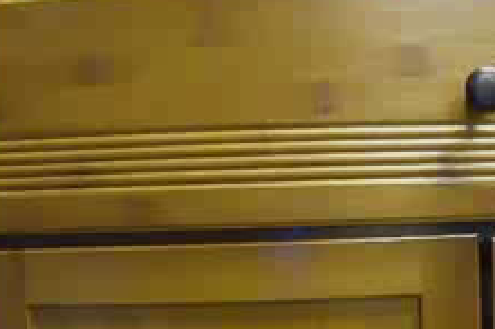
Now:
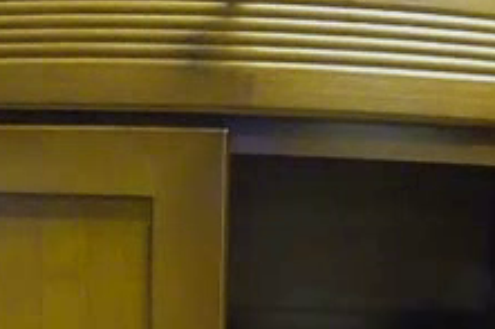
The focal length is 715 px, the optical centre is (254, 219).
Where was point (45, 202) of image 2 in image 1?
[330, 305]
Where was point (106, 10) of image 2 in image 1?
[368, 136]
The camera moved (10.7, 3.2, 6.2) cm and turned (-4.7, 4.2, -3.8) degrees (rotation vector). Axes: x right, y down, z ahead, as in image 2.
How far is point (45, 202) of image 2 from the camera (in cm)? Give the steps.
In image 1: (330, 305)
Lens distortion: too large to triangulate
Depth by eye ≈ 32.2 cm
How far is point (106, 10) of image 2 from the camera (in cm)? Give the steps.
In image 1: (368, 136)
Lens distortion: too large to triangulate
Depth by eye ≈ 31.5 cm
